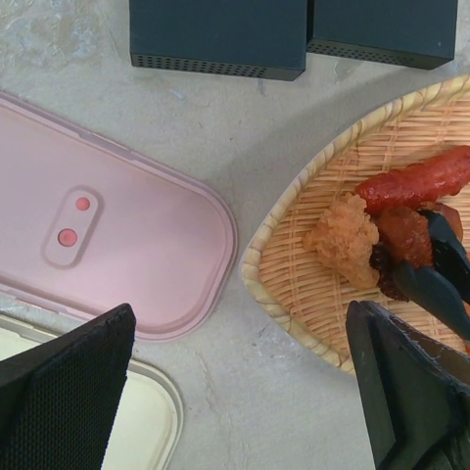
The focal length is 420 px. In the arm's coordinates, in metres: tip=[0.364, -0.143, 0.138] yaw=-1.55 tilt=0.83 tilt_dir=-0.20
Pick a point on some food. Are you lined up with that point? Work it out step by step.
Food: pixel (430, 180)
Where the gripper would land, going straight down: (210, 270)
Offset right in the picture: about 0.134 m
Offset up in the picture: about 0.057 m
Picture right, in the arm's axes = (cos(yaw), sin(yaw)) = (cos(-1.55), sin(-1.55)) = (0.021, -1.000)
Picture up, in the arm's axes = (-sin(yaw), cos(yaw)) = (1.000, 0.021)
Move = offset right * picture right + offset up * picture up = 0.134 * (0.021, -1.000) + 0.057 * (1.000, 0.021) = (0.060, -0.133) m
Target = tip + move = (0.364, -0.143) + (0.060, -0.133) = (0.424, -0.276) m
Length of the move = sqrt(0.060^2 + (-0.133)^2) = 0.146 m
Lined up (within 0.02 m)? 0.146 >= 0.02, so no
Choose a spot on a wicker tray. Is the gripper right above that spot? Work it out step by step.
Wicker tray: pixel (467, 110)
Where the gripper would land, going straight down: (210, 270)
Offset right in the picture: about 0.166 m
Offset up in the picture: about 0.106 m
Picture right, in the arm's axes = (cos(yaw), sin(yaw)) = (cos(-1.55), sin(-1.55)) = (0.021, -1.000)
Picture up, in the arm's axes = (-sin(yaw), cos(yaw)) = (1.000, 0.021)
Move = offset right * picture right + offset up * picture up = 0.166 * (0.021, -1.000) + 0.106 * (1.000, 0.021) = (0.109, -0.164) m
Target = tip + move = (0.364, -0.143) + (0.109, -0.164) = (0.473, -0.307) m
Length of the move = sqrt(0.109^2 + (-0.164)^2) = 0.197 m
Lined up (within 0.02 m)? 0.197 >= 0.02, so no
